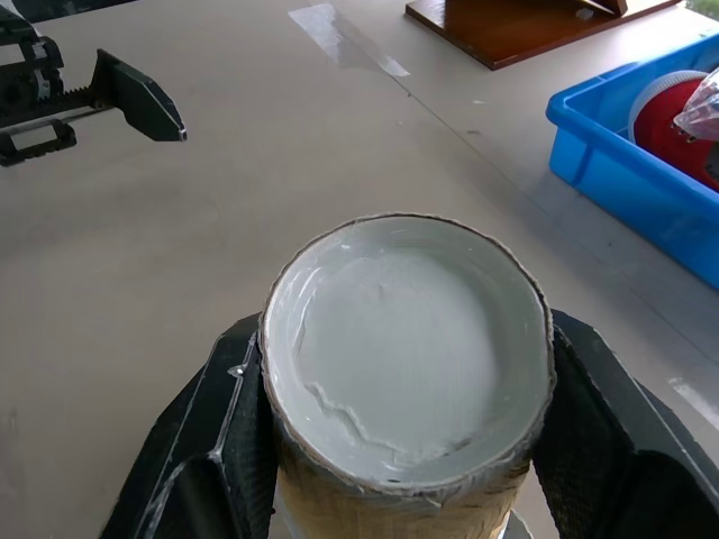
Q: What's the camera's distance to point (649, 236)? No need to be exact. Tell me briefly.
A: Maybe 32 centimetres.
Q: distance from camera to point (372, 380)? No need to be exact. Tell me briefly.
A: 7 centimetres or so.
Q: the depth at point (397, 116)? No need to be exact. Tell me briefly.
A: The camera is 42 centimetres from point (397, 116).
Q: Depth of point (481, 183) from the viewer? No need to be exact. Tell me briefly.
A: About 36 centimetres from the camera.
Q: Give the depth of point (299, 453) relative to the camera. No need to be exact. Tell me briefly.
A: Maybe 7 centimetres.
Q: Is point (571, 210) located more distant from the camera compared to point (361, 419)? Answer yes or no.
A: yes
